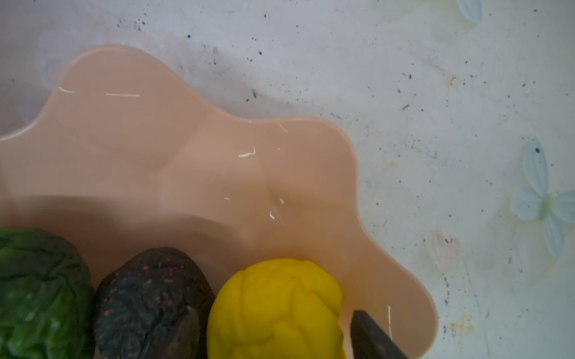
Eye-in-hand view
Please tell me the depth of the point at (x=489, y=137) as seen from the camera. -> 23.5 cm
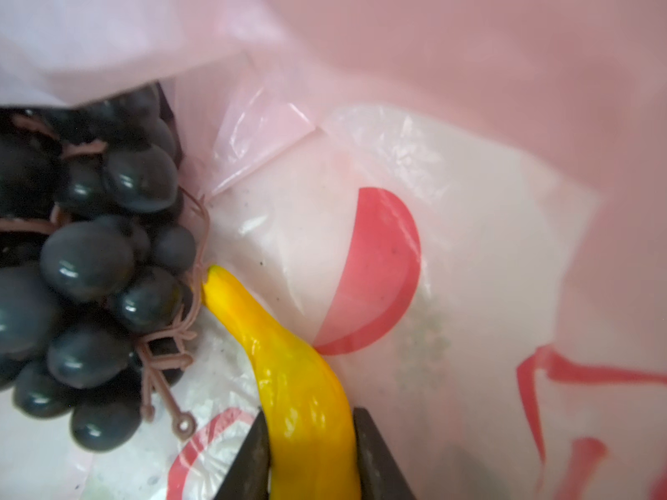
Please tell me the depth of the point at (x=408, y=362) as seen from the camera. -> 10.1 cm
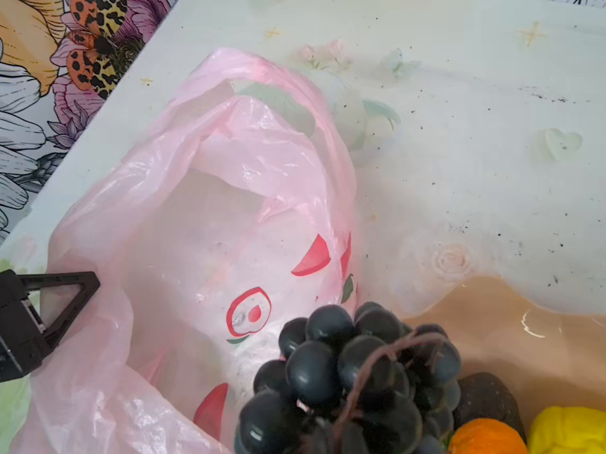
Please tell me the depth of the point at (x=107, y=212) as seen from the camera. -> 32.2 cm
